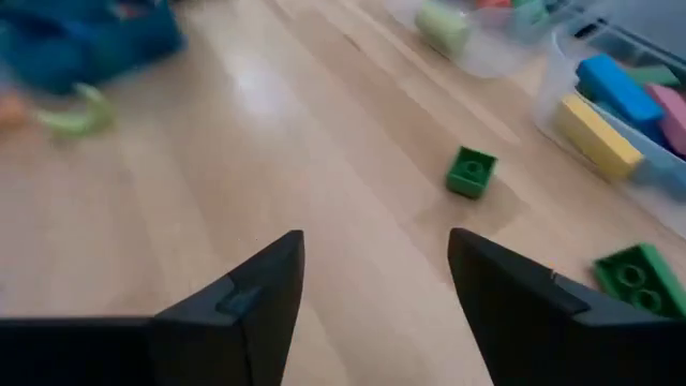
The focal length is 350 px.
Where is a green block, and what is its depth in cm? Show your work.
Position in the image: (467, 177)
Opposite edges: (461, 195), (478, 151)
Size in the image = sqrt((478 - 461)^2 + (195 - 151)^2) = 47 px
Actual size ≈ 3.8 cm
Distance from the camera = focal length * actual size / size in the image = 350 * 3.8 / 47 = 28.3 cm
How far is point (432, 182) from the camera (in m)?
0.306
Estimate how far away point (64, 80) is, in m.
0.404
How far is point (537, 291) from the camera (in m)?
0.066
